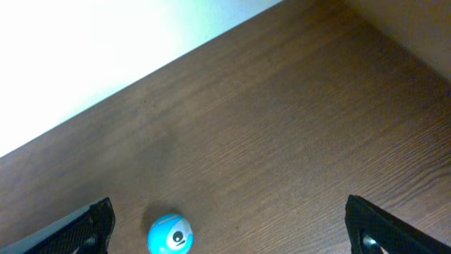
From the fingertips, the distance to the blue ball comes to 22.2 cm.
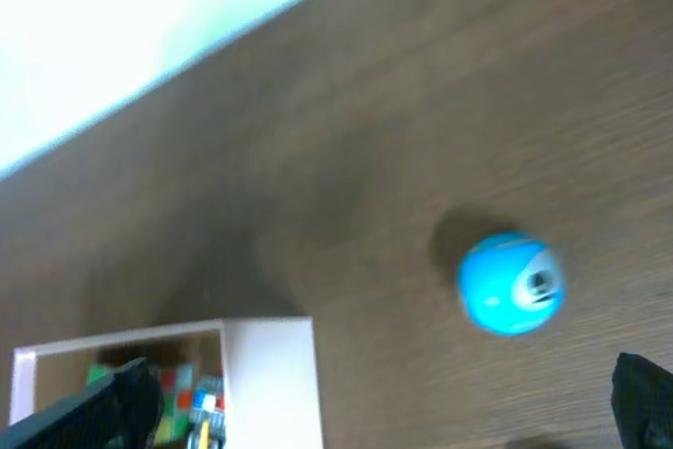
From the fingertips, the distance to the blue ball comes to 16.6 cm.
